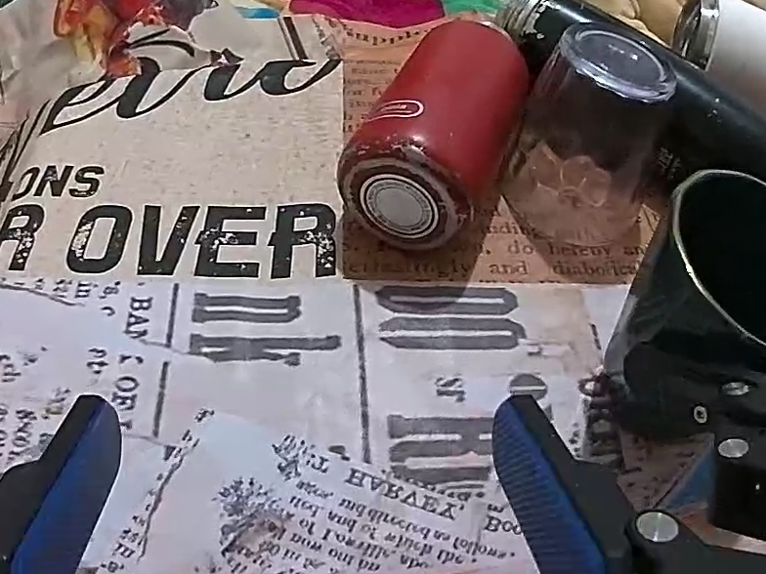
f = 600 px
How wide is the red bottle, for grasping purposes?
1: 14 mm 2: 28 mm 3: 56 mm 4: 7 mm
3
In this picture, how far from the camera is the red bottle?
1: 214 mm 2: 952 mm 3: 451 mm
1
